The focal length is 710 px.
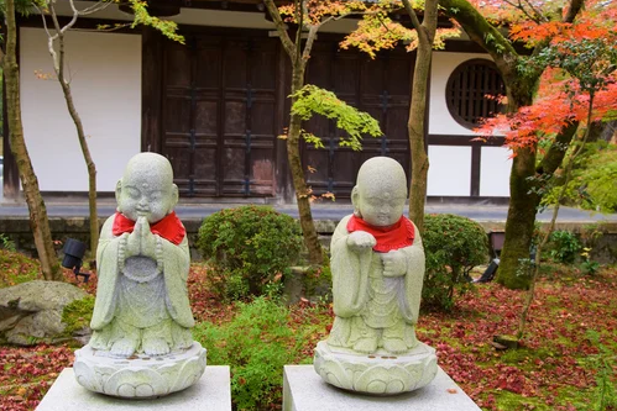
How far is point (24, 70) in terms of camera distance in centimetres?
1268

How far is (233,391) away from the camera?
207 inches

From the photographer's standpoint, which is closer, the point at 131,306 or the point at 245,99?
the point at 131,306

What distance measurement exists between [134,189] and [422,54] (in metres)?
3.47

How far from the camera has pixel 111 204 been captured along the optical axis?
43.8ft

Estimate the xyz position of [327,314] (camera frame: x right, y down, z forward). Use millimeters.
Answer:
(209, 1227, 8018)

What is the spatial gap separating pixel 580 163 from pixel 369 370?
984 cm

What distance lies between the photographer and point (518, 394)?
584 centimetres

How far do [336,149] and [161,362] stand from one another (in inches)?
405

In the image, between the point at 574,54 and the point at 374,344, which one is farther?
the point at 574,54

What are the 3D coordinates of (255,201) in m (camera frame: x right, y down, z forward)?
(-1.04, -0.07, 13.85)

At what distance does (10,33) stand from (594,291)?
8551mm

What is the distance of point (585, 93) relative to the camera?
7.10 metres

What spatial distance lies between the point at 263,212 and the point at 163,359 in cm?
450

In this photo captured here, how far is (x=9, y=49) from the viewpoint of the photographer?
7272 mm

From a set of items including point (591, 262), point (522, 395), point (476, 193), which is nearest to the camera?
point (522, 395)

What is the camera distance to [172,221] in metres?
4.31

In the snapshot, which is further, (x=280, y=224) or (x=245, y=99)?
(x=245, y=99)

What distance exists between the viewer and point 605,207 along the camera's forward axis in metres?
11.7

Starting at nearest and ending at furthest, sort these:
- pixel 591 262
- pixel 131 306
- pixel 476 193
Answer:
pixel 131 306, pixel 591 262, pixel 476 193

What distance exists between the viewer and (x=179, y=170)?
1368 cm

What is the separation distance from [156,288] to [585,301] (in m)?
7.07

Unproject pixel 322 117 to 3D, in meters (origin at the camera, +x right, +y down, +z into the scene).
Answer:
(0.27, -1.74, 14.01)
